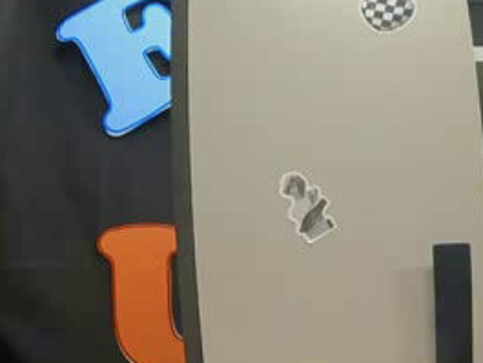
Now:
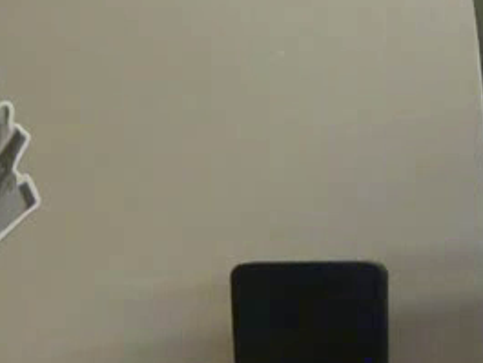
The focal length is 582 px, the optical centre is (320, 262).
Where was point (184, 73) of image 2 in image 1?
[379, 173]
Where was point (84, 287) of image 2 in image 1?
[340, 266]
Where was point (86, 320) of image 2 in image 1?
[341, 280]
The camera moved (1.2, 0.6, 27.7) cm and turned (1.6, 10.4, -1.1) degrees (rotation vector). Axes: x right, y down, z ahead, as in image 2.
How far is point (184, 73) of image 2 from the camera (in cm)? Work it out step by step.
Match in image 1: (379, 173)
Lens distortion: too large to triangulate
Depth by eye: about 19.3 cm
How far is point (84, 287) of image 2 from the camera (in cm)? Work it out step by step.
Match in image 1: (340, 266)
Lens distortion: too large to triangulate
Depth by eye: about 19.1 cm
